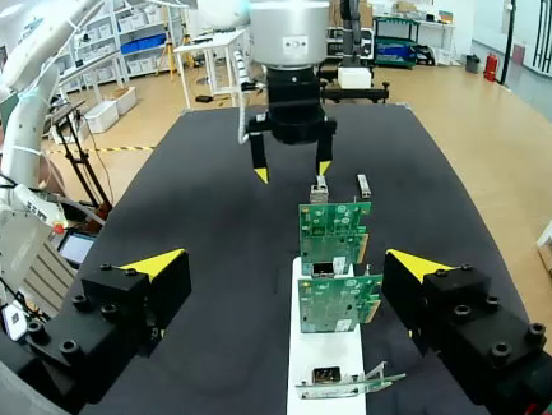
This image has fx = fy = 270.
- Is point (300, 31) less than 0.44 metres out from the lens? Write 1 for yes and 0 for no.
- 1
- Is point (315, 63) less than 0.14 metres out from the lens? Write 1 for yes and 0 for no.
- 0
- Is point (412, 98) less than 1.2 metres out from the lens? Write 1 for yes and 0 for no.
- 0
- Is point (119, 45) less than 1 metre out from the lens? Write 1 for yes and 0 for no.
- 0
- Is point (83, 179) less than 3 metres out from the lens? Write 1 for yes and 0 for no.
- 1
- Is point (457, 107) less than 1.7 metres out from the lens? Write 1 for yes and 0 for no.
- 0
